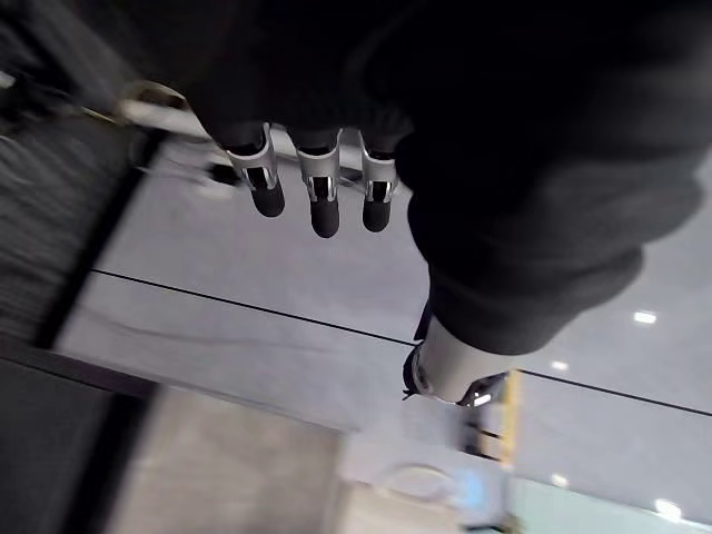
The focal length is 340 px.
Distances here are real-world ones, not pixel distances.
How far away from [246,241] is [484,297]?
0.772 metres

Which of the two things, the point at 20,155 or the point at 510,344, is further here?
the point at 20,155

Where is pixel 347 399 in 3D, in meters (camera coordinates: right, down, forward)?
(-0.038, 0.245, 0.667)

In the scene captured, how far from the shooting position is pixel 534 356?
0.674 metres

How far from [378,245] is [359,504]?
20.58 inches

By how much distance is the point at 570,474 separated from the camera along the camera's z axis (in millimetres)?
624

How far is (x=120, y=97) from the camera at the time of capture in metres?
0.792

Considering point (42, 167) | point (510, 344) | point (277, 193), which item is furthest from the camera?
point (42, 167)

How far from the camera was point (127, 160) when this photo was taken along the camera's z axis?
813 millimetres

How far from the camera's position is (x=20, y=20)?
592 millimetres

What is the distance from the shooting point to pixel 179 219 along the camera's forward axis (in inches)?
30.88

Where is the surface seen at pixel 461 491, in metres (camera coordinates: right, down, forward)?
(0.172, 0.393, 0.615)

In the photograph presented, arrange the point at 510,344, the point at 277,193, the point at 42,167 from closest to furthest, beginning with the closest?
the point at 510,344 → the point at 277,193 → the point at 42,167

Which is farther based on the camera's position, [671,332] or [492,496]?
[671,332]

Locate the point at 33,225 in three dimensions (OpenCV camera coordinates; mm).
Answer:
(-695, -107, 691)

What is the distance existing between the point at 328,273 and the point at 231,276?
0.214 meters

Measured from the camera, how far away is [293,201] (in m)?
0.821

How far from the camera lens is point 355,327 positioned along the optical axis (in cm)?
72.0

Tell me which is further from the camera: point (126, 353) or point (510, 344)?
point (126, 353)

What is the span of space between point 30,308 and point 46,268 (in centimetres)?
8.9

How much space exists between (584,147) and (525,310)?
0.034m

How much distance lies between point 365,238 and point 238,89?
0.730 metres

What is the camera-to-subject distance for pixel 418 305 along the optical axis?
0.748 metres
